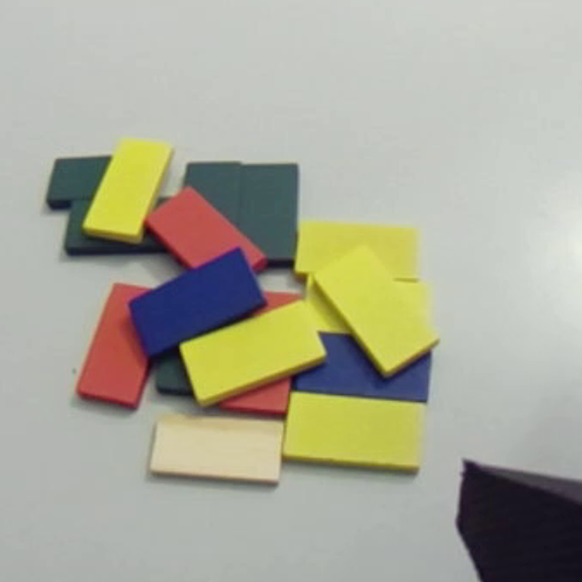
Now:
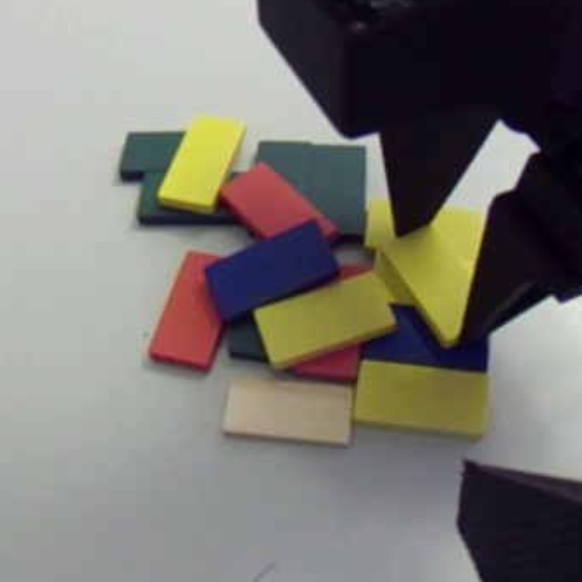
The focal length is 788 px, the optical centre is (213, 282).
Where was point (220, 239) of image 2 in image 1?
[147, 269]
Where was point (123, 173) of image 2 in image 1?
[50, 202]
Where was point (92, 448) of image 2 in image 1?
[23, 489]
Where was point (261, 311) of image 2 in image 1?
[188, 345]
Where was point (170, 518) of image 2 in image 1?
[101, 560]
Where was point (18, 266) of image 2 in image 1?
out of view
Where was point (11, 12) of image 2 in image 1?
out of view
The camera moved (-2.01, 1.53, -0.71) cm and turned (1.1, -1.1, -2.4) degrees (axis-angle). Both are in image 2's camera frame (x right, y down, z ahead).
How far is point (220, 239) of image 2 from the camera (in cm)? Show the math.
Match in image 1: (147, 269)
Lens distortion: small
Corrected for the turn = (147, 269) rotated by (-1.1, 1.1, 2.4) degrees = (163, 282)
Shift in x = 163 - 220 = -57 px
Pixels from centre = 163 - 213 = -50 px
Depth = (focal length * move right - pixels from centre * move ahead) / shift = (788 * (-2.01) - (-50) * (-0.71)) / (-57) = (-1583.88 - 35.5) / (-57) = -1619.38 / (-57) = 28.4 cm
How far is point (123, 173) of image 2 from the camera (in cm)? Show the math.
Match in image 1: (50, 202)
Lens distortion: small
Corrected for the turn = (50, 202) rotated by (-1.1, 1.1, 2.4) degrees = (69, 211)
Shift in x = 69 - 123 = -54 px
Pixels from centre = 69 - 213 = -144 px
Depth = (focal length * move right - pixels from centre * move ahead) / shift = (788 * (-2.01) - (-144) * (-0.71)) / (-54) = (-1583.88 - 102.24) / (-54) = -1686.12 / (-54) = 31.2 cm
